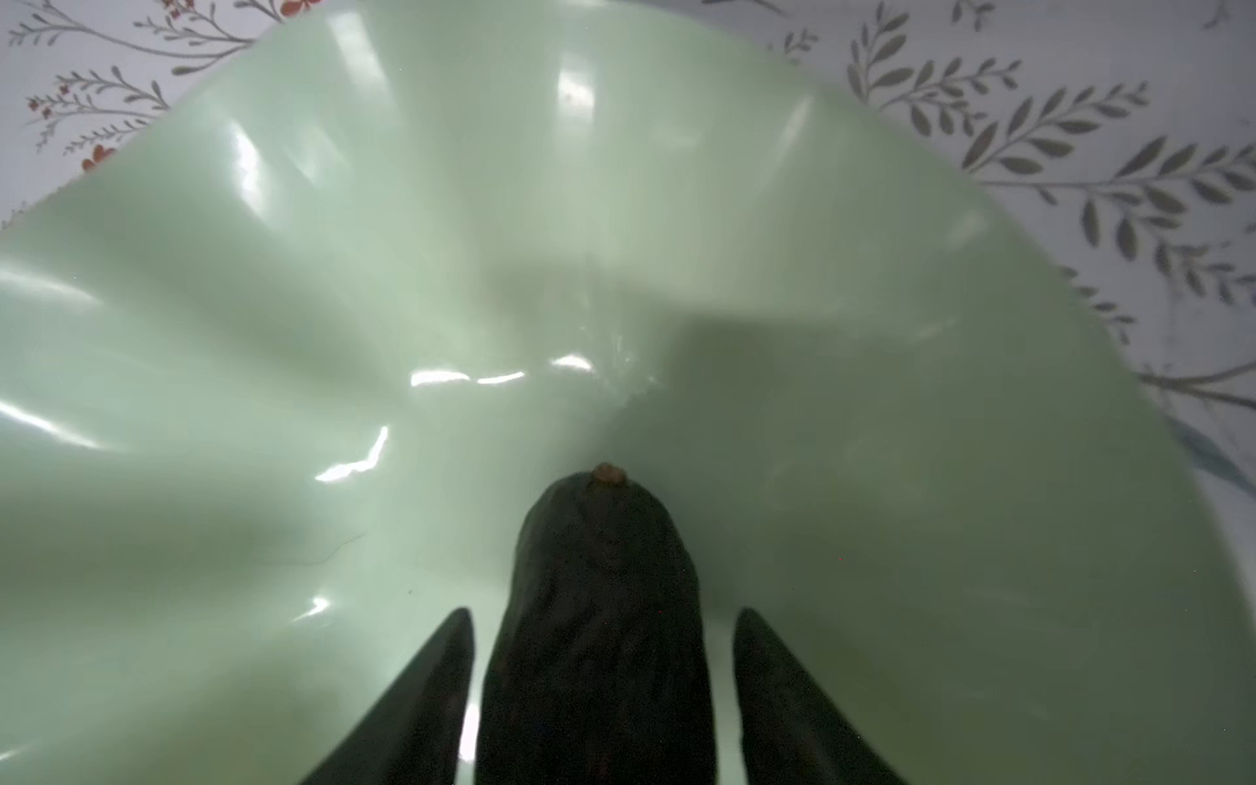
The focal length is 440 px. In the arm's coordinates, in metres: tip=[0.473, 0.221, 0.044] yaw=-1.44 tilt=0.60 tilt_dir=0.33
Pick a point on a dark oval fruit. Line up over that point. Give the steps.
Dark oval fruit: pixel (597, 653)
Where the gripper would land: (602, 634)
Offset right in the image ≈ 0.002 m
Offset up in the image ≈ 0.006 m (as if seen from straight overhead; perspective puts the point's pixel below the landing spot)
Image right, in the arm's axes = (cos(yaw), sin(yaw)) = (cos(-1.44), sin(-1.44)) = (0.130, -0.991)
Image up, in the arm's axes = (-sin(yaw), cos(yaw)) = (0.991, 0.130)
Move = offset right × image right + offset up × image up = 0.002 × (0.130, -0.991) + 0.006 × (0.991, 0.130) = (0.006, -0.001) m
Target = tip + move = (0.473, 0.221) + (0.006, -0.001) = (0.479, 0.220) m
Distance to move = √(0.006² + (-0.001)²) = 0.006 m
Lined up already (within 0.02 m)? 0.006 < 0.02, so yes
